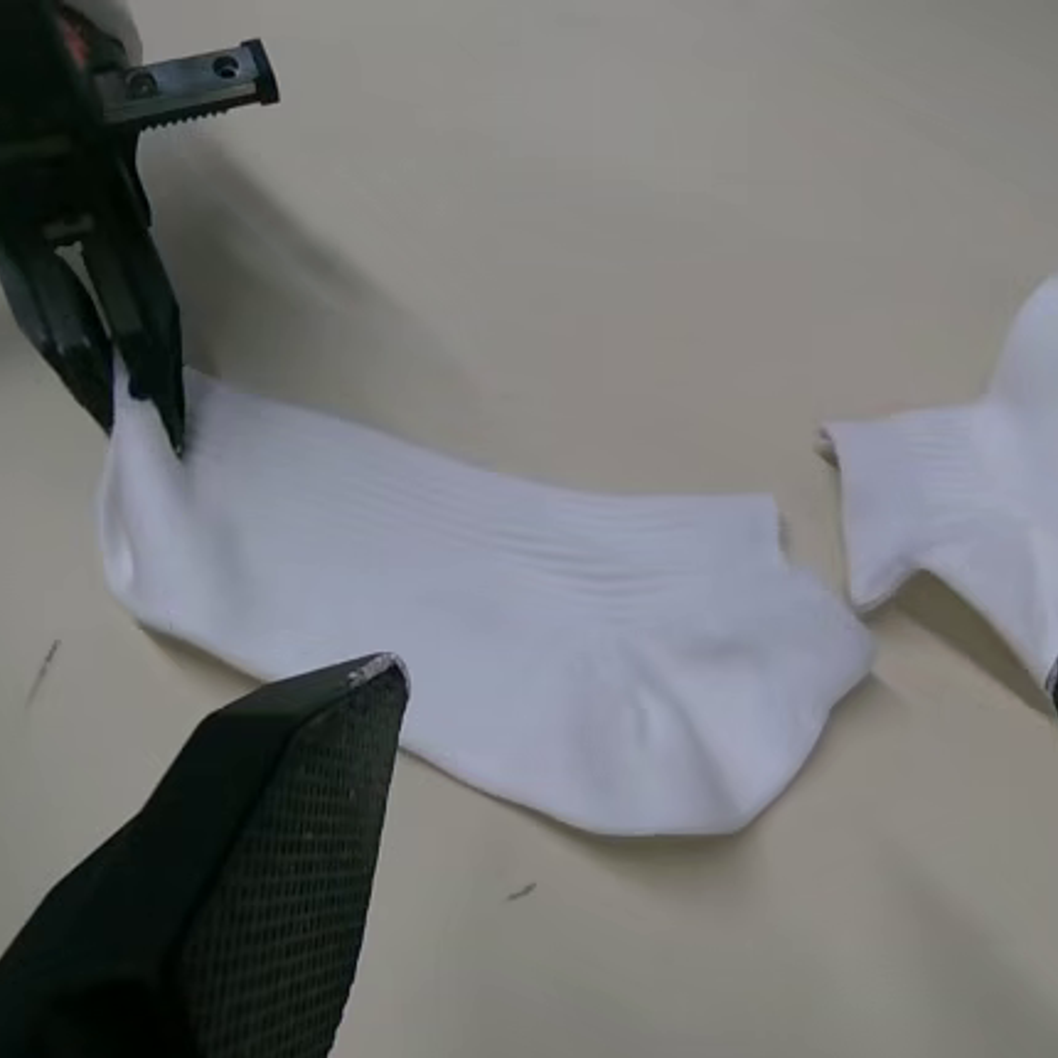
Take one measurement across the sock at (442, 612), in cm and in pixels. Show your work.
True size ≈ 17.2 cm
Edge pixels: (101, 539), (837, 698)
Size in pixels = sqrt((837 - 101)^2 + (698 - 539)^2) = 753 px
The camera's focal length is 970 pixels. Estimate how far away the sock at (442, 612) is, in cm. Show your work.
Distance = focal length * true size / size in pixels = 970 * 17.2 / 753 = 22.2 cm
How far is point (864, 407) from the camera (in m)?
0.268
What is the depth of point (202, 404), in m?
0.251
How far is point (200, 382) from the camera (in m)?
0.256
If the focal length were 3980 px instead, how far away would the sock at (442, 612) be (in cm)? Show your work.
Distance = focal length * true size / size in pixels = 3980 * 17.2 / 753 = 90.9 cm
